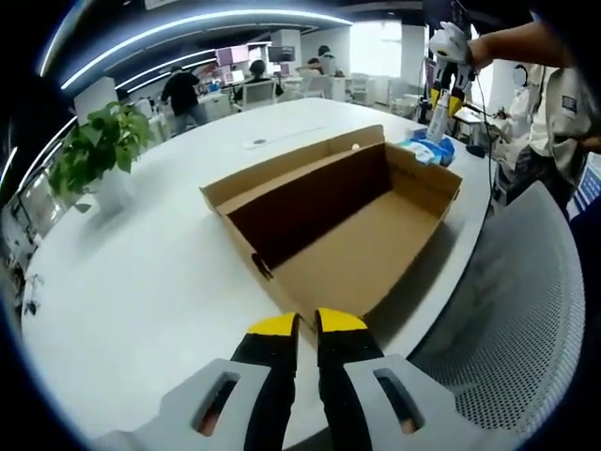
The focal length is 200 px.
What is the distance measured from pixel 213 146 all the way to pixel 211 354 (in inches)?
24.89

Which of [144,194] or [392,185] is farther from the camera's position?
[144,194]

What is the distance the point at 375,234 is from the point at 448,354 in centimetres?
19.8

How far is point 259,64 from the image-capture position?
168.7 centimetres

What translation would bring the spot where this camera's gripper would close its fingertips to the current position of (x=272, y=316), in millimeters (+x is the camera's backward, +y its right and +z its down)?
(-77, -36, 52)

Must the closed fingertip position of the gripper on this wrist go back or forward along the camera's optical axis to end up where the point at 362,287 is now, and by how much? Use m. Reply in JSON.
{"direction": "forward", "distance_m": 0.095}

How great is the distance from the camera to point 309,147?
0.410 metres

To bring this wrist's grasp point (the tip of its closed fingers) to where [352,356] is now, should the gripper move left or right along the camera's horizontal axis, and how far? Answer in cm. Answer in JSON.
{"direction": "right", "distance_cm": 1.9}

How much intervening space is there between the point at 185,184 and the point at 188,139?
18.32 inches

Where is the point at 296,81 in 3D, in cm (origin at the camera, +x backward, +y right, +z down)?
(-296.3, -21.3, -262.3)

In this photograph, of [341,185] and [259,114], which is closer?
[341,185]

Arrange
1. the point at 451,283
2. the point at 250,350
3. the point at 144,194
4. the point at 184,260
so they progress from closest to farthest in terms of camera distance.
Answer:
1. the point at 250,350
2. the point at 451,283
3. the point at 184,260
4. the point at 144,194

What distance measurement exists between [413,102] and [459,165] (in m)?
2.131

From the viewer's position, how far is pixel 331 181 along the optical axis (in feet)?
0.909

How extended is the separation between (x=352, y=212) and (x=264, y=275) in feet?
0.650

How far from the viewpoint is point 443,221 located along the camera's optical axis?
0.961 ft

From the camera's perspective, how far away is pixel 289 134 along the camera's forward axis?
0.594 metres

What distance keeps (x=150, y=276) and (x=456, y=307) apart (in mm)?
445

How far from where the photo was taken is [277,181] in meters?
0.374

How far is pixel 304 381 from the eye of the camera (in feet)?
0.482

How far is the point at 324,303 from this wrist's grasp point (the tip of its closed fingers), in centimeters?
9.5

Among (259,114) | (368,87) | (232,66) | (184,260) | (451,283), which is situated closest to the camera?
(451,283)

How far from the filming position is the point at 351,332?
7.9 cm

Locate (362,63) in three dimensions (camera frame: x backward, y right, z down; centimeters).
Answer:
(-371.6, 139.2, -412.2)

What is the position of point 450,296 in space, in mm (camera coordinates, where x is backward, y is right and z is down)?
(-197, 186, 95)

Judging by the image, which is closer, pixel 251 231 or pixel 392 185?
pixel 251 231

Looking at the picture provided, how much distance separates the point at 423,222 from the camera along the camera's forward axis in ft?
0.951
